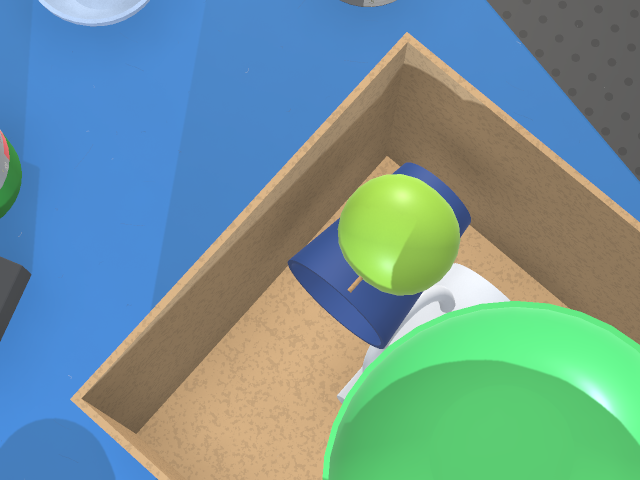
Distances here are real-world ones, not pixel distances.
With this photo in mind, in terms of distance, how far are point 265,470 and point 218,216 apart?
0.174m

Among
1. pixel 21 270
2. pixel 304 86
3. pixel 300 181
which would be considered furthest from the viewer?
pixel 304 86

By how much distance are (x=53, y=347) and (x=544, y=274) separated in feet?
1.076

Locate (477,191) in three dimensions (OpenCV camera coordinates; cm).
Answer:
(9.8, -3.0, 85.9)

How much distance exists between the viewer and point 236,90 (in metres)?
0.958

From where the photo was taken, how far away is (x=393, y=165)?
943 millimetres

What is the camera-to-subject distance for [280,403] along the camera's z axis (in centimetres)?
90.7

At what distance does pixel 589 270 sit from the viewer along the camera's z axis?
2.702 feet

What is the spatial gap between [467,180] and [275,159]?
6.04 inches

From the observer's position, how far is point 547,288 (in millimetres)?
921

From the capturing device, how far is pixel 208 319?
826 millimetres

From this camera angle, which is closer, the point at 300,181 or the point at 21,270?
the point at 300,181

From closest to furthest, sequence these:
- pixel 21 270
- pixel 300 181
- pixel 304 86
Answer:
pixel 300 181, pixel 21 270, pixel 304 86

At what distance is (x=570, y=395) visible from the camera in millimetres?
731

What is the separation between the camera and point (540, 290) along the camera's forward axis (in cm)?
92.4

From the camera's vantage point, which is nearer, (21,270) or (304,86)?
(21,270)

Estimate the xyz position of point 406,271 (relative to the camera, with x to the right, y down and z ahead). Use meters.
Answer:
(0.045, 0.016, 0.722)

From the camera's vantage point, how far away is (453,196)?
79.8 centimetres

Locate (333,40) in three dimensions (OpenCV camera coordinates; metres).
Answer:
(0.009, -0.140, 0.966)

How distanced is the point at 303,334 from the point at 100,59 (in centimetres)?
24.1

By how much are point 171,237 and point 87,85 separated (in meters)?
0.124

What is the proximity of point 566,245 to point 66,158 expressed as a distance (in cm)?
35.0

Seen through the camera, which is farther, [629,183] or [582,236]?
[629,183]
